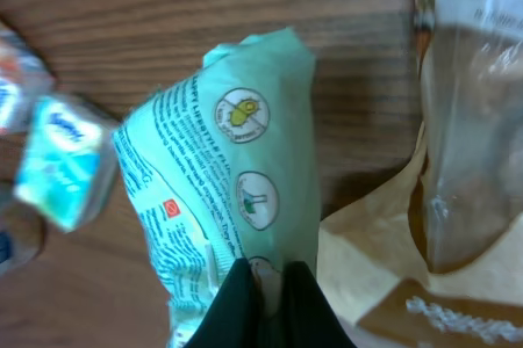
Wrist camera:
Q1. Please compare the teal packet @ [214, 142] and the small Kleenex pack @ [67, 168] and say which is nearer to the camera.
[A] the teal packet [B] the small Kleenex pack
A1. [A] the teal packet

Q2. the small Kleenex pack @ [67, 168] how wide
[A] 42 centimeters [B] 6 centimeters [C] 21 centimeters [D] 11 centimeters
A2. [B] 6 centimeters

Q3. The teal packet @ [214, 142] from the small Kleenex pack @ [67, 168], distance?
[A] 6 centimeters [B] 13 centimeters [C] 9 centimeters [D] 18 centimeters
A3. [D] 18 centimeters

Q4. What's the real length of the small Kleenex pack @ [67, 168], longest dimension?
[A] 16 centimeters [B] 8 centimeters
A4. [B] 8 centimeters

